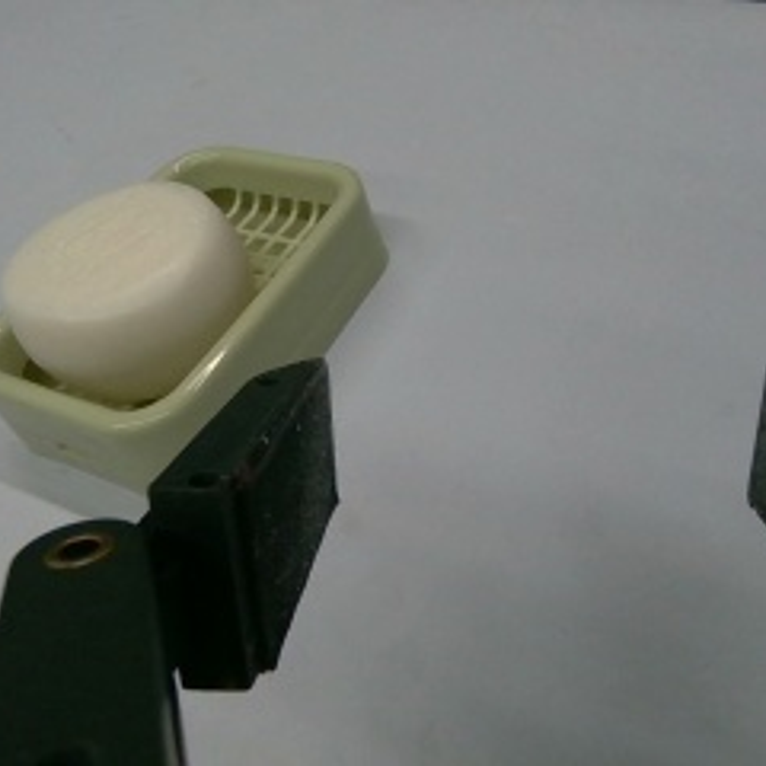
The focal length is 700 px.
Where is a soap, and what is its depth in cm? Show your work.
Location: (129, 288)
Opposite edges: (45, 369), (212, 202)
Apparent size = √((212 − 45)² + (369 − 202)²) = 236 px
Physical size ≈ 6.4 cm
Depth = focal length × physical size ÷ apparent size = 700 × 6.4 ÷ 236 = 19.0 cm
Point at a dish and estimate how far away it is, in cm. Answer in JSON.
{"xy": [333, 266], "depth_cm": 22.3}
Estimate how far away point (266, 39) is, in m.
0.39
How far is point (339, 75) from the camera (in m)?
0.35
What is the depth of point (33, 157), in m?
0.34
